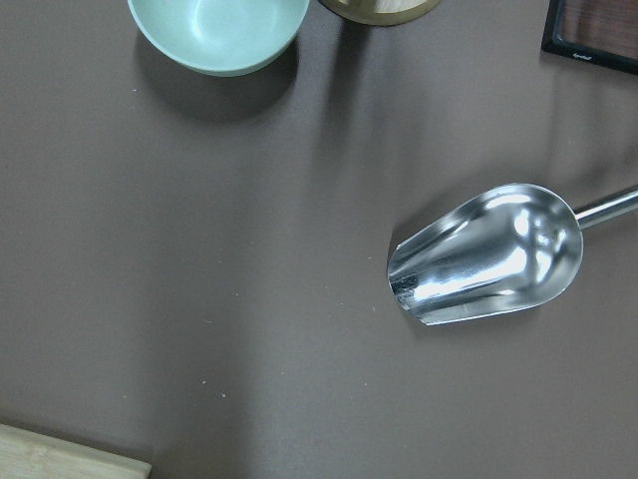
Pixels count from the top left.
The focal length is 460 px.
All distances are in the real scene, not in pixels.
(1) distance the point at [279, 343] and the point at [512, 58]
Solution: approximately 31.7 cm
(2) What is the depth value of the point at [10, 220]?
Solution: approximately 37.2 cm
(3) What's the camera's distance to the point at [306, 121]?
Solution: approximately 38.9 cm
